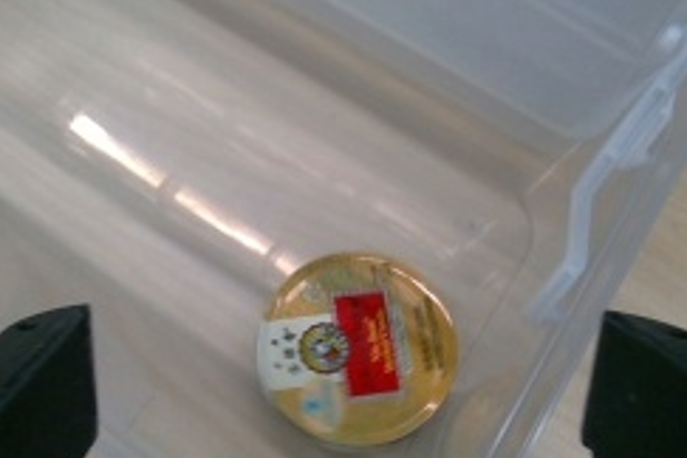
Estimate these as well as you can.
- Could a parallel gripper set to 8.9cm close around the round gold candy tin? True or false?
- True
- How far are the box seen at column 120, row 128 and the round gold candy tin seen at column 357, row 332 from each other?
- Somewhere around 14.3cm.
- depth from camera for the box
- 27.5cm from the camera.
